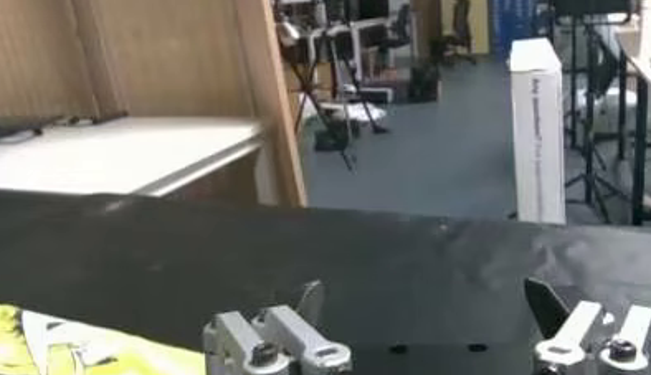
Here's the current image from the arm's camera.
Question: What depth would a depth sensor at the camera report for the shirt at pixel x=27, y=374?
Answer: 0.51 m.

Question: What's the distance to point x=55, y=207 from the camera position?
Answer: 0.96 m.

Question: In this photo, does point x=151, y=25 lie less than 1 m from the point the shot was taken from?
Answer: No.

Question: I want the one farther from the camera, point x=425, y=331 or point x=643, y=56.
Answer: Point x=643, y=56.

Question: Which one is closer to the lens, point x=403, y=258 or point x=359, y=118, in this image?
Answer: Point x=403, y=258.

Question: depth from camera for point x=516, y=12
Answer: 6.07 m.

Question: Could you tell me how far apart the shirt at pixel x=27, y=374 and point x=151, y=25 really are?
Answer: 1.47 m.

